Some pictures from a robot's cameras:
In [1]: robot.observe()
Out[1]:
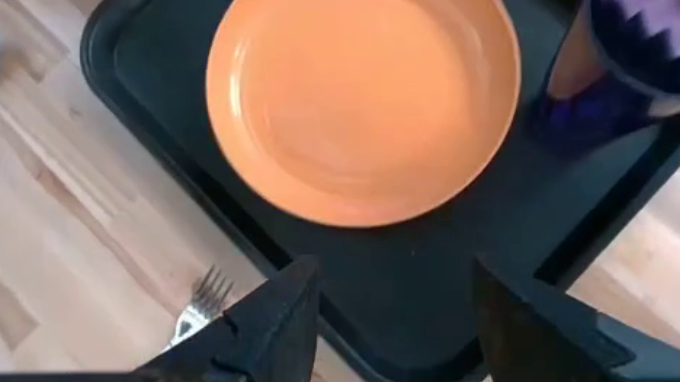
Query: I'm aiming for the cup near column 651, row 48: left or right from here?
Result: right
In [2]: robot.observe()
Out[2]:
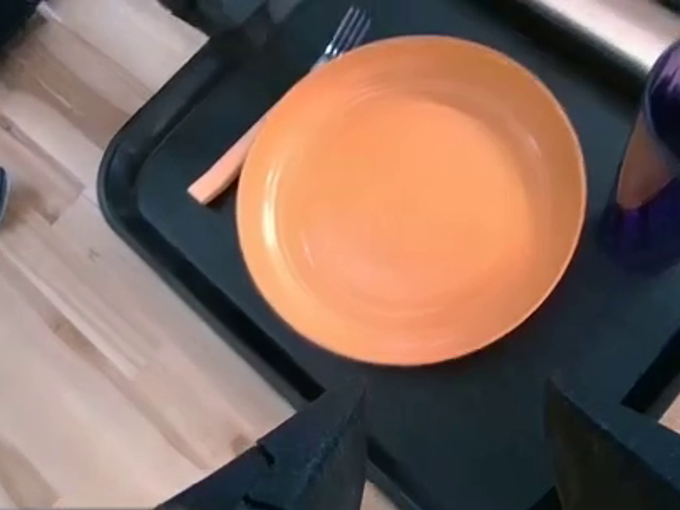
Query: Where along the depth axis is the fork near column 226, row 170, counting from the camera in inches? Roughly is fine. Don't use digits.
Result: seventeen inches
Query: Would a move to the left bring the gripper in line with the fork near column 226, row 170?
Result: yes
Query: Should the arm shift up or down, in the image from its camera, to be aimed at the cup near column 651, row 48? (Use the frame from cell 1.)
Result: up
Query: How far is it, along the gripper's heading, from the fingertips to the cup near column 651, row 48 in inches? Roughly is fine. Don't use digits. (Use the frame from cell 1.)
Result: eight inches
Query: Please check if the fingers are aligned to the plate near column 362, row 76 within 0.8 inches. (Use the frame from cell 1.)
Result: yes
